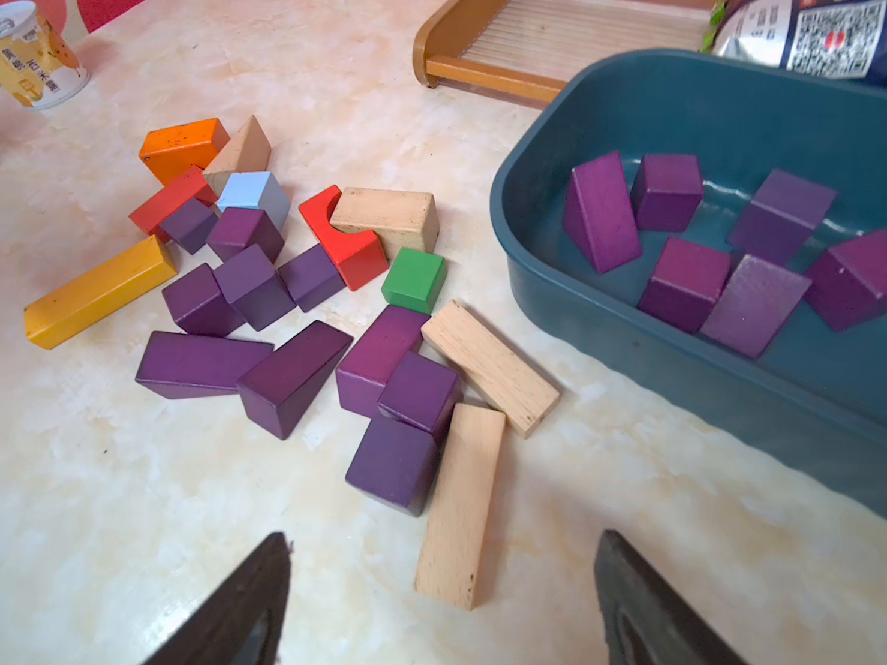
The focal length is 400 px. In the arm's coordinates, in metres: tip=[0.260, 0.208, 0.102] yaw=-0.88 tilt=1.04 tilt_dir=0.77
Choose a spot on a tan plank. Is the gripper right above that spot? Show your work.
Tan plank: pixel (461, 500)
Going straight down, the gripper lands at: (464, 575)
Gap right in the image ≈ 0.000 m
Gap up in the image ≈ 0.026 m
Image right, in the arm's axes = (cos(yaw), sin(yaw)) = (cos(-0.88), sin(-0.88)) = (0.637, -0.771)
Image up, in the arm's axes = (-sin(yaw), cos(yaw)) = (0.771, 0.637)
Move = gap right × image right + gap up × image up = 0.000 × (0.637, -0.771) + 0.026 × (0.771, 0.637) = (0.020, 0.017) m
Goal = tip + move = (0.260, 0.208) + (0.020, 0.017) = (0.280, 0.225) m
Length of the move = √(0.020² + 0.017²) = 0.026 m
Lined up (within 0.02 m)? 0.026 ≥ 0.02, so no
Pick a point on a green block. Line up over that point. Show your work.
Green block: pixel (417, 273)
Going straight down, the gripper lands at: (464, 575)
Gap right in the image ≈ -0.023 m
Gap up in the image ≈ 0.143 m
Image right, in the arm's axes = (cos(yaw), sin(yaw)) = (cos(-0.88), sin(-0.88)) = (0.637, -0.771)
Image up, in the arm's axes = (-sin(yaw), cos(yaw)) = (0.771, 0.637)
Move = gap right × image right + gap up × image up = -0.023 × (0.637, -0.771) + 0.143 × (0.771, 0.637) = (0.096, 0.109) m
Goal = tip + move = (0.260, 0.208) + (0.096, 0.109) = (0.356, 0.317) m
Length of the move = √(0.096² + 0.109²) = 0.145 m
Lined up already (within 0.02 m)? 0.145 ≥ 0.02, so no
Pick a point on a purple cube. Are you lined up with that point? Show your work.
Purple cube: pixel (869, 273)
Going straight down, the gripper lands at: (464, 575)
Gap right in the image ≈ 0.186 m
Gap up in the image ≈ 0.109 m
Image right, in the arm's axes = (cos(yaw), sin(yaw)) = (cos(-0.88), sin(-0.88)) = (0.637, -0.771)
Image up, in the arm's axes = (-sin(yaw), cos(yaw)) = (0.771, 0.637)
Move = gap right × image right + gap up × image up = 0.186 × (0.637, -0.771) + 0.109 × (0.771, 0.637) = (0.203, -0.074) m
Goal = tip + move = (0.260, 0.208) + (0.203, -0.074) = (0.463, 0.134) m
Length of the move = √(0.203² + (-0.074)²) = 0.216 m
Lined up (within 0.02 m)? 0.216 ≥ 0.02, so no
